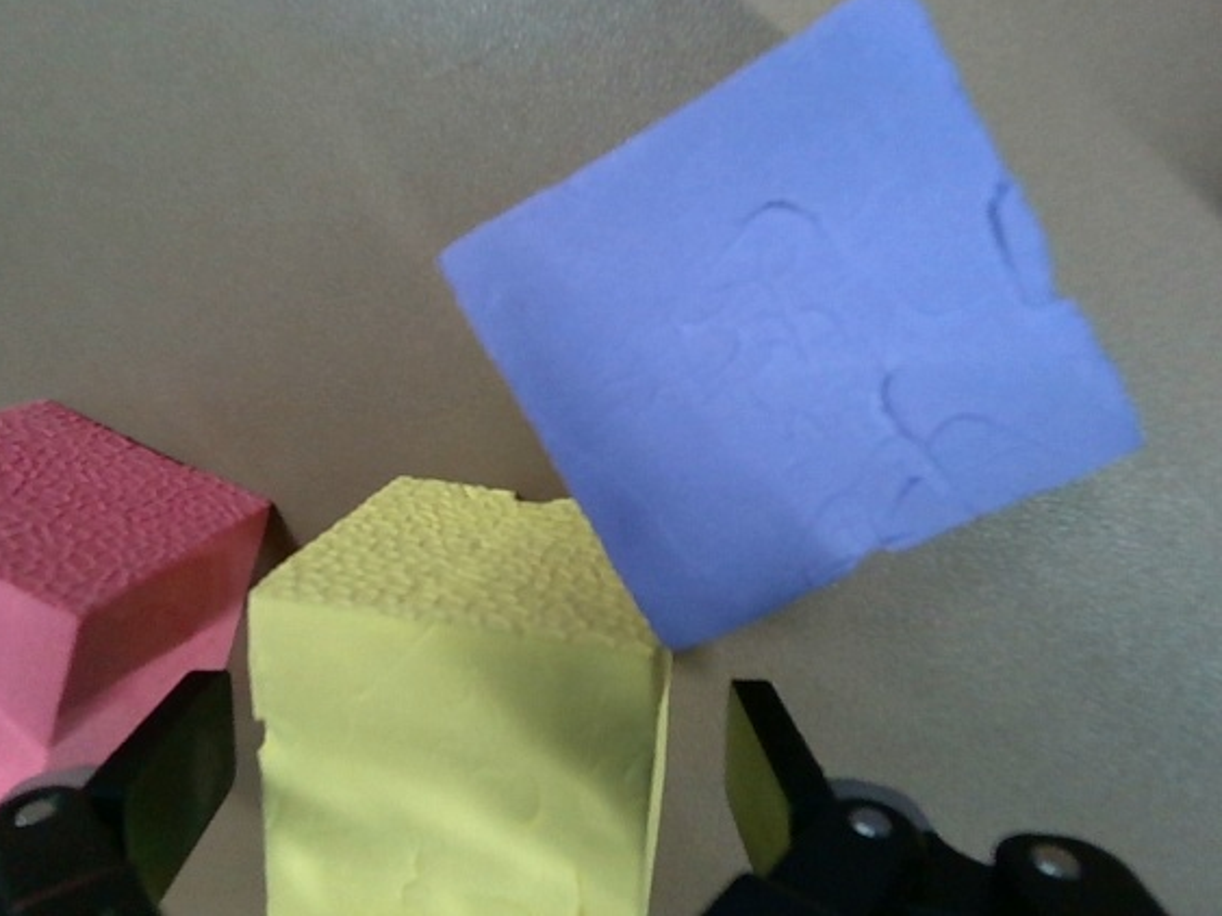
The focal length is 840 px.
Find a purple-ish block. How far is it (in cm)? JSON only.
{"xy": [780, 335], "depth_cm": 9.8}
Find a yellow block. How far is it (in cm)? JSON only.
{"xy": [463, 671], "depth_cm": 11.5}
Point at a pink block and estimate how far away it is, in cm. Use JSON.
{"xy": [37, 569], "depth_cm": 13.5}
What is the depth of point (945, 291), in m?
0.093
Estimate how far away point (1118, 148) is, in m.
0.135
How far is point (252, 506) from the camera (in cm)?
17.9
